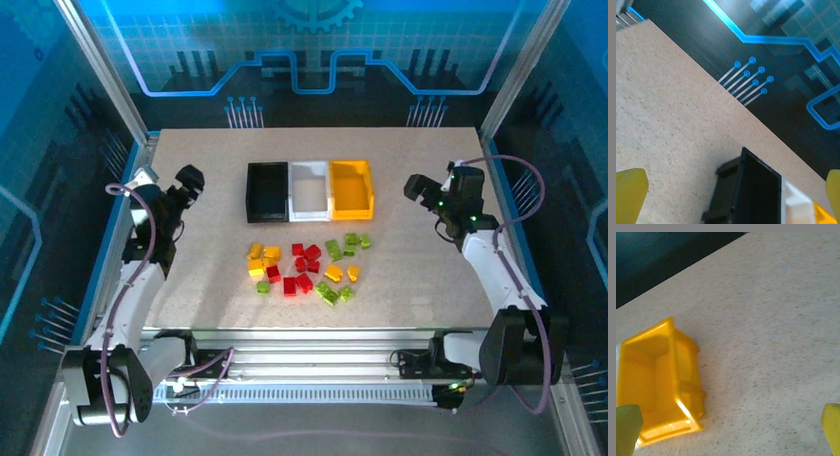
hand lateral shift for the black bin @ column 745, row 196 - 0.02 m right
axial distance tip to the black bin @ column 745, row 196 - 0.21 m
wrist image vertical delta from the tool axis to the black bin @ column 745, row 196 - 0.28 m down
